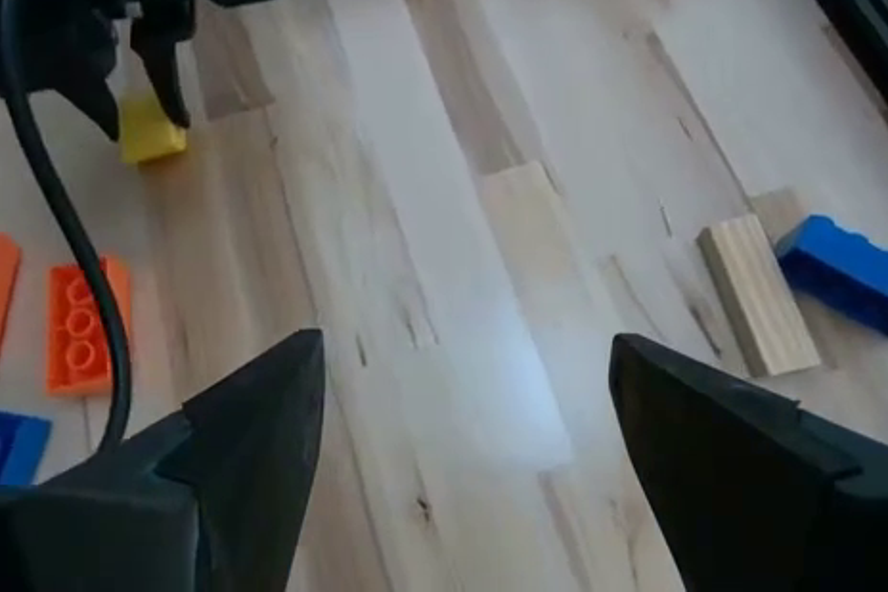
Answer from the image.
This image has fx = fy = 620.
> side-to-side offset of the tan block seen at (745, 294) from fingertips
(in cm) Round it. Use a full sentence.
The off-center distance of the tan block seen at (745, 294) from the gripper centerline is 14 cm to the right.
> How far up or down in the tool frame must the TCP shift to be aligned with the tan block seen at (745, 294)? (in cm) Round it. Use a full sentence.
The up/down move of the end effector in its own frame that lines it up with the tan block seen at (745, 294) is 6 cm down.
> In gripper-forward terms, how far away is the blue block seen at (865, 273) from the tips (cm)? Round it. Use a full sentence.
The axial distance from the jaws to the blue block seen at (865, 273) is 15 cm.
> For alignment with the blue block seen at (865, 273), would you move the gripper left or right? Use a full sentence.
The side of the gripper that the blue block seen at (865, 273) is on is the right.
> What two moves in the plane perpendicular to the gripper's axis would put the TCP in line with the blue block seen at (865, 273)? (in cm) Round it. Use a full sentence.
The alignment correction needed for the blue block seen at (865, 273) in the gripper frame is 19 cm to the right and 5 cm down.
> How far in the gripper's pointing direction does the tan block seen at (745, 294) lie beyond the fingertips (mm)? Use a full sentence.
The forward offset of the tan block seen at (745, 294) from the gripper's fingertips along the approach axis is 166 mm.
